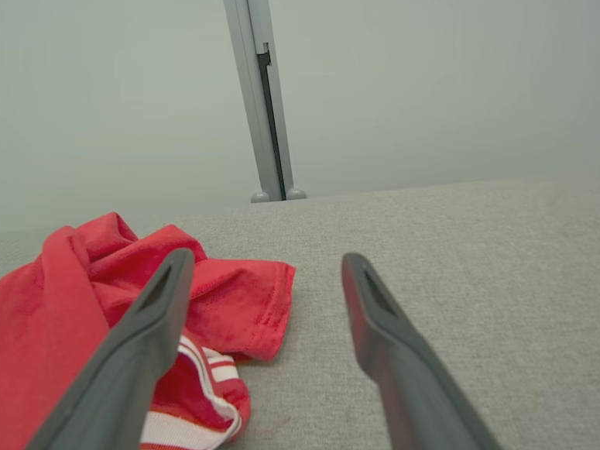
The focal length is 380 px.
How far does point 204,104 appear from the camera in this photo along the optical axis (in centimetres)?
67.4

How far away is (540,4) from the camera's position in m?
0.57

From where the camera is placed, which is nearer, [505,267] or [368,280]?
[368,280]

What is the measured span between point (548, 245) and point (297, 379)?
0.740 feet

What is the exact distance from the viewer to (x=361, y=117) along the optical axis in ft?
2.19

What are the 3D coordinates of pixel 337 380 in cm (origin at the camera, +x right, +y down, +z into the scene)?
(2.1, 8.9, 21.5)

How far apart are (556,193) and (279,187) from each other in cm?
46.9

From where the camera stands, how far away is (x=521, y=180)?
0.42m

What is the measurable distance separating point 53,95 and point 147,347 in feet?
2.58

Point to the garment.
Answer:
(87, 331)

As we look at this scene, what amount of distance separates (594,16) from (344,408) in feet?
2.23

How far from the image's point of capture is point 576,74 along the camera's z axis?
0.61 m

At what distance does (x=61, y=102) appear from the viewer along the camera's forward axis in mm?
683

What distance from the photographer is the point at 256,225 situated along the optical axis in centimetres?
38.8

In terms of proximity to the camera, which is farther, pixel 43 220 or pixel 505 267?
pixel 43 220

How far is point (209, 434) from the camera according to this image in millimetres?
173

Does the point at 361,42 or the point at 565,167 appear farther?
the point at 565,167

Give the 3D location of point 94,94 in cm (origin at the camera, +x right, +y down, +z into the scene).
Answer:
(-37.6, -23.9, 67.3)
